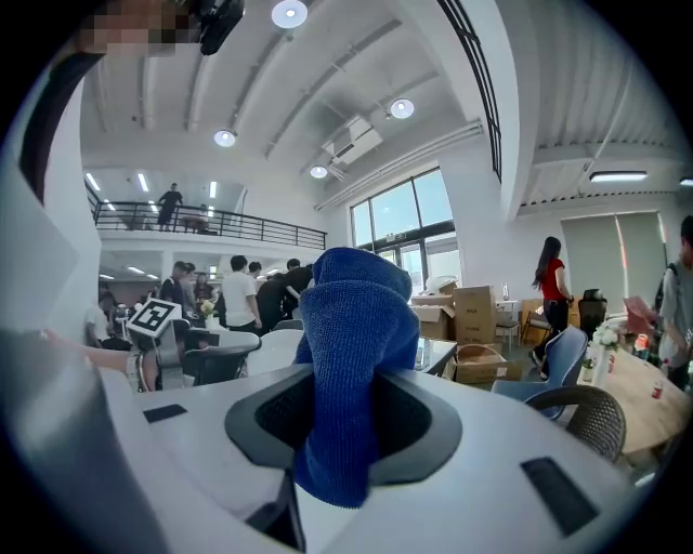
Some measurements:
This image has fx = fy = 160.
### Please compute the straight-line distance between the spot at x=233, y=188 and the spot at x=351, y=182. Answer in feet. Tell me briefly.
About 14.4 feet, straight-line.

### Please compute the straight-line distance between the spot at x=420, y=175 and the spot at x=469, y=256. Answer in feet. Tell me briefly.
About 9.5 feet, straight-line.

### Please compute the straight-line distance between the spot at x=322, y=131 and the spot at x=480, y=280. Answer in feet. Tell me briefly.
About 20.3 feet, straight-line.

